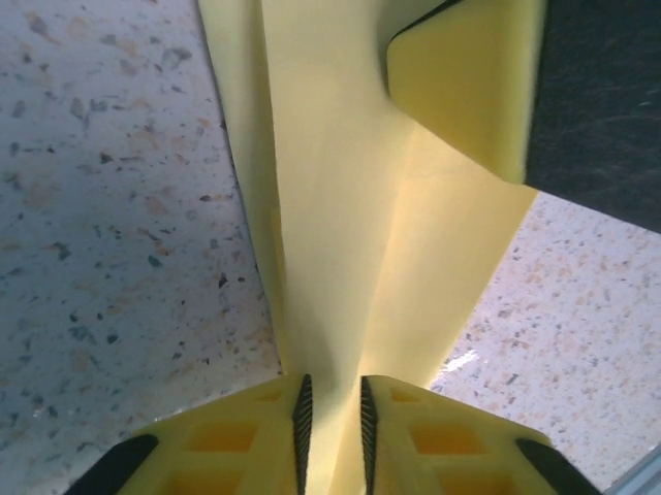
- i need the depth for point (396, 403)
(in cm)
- Along the camera's viewing axis, point (396, 403) is 7.3 cm out.
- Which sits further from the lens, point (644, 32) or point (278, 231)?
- Of point (278, 231) and point (644, 32), the more remote from the camera is point (278, 231).
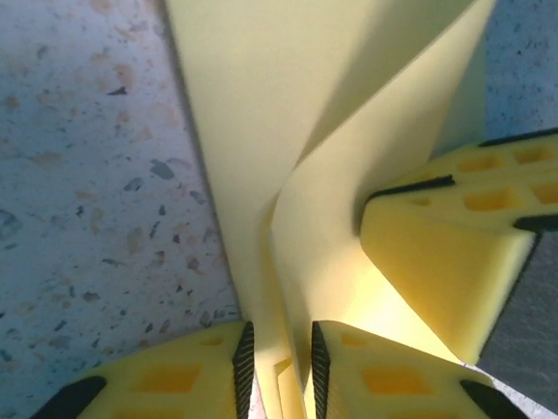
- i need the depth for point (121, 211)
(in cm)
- Along the camera's viewing axis, point (121, 211) is 7.1 cm out.
